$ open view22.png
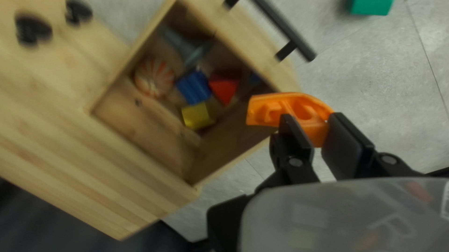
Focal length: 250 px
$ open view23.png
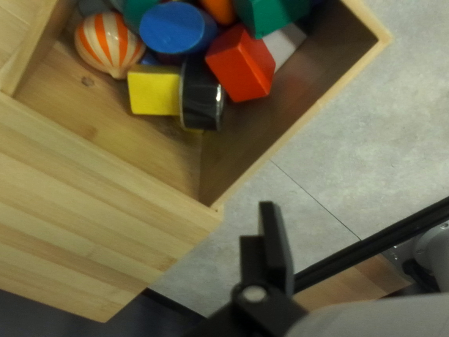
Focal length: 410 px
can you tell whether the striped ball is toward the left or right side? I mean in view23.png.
Left.
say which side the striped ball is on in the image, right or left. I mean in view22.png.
Left.
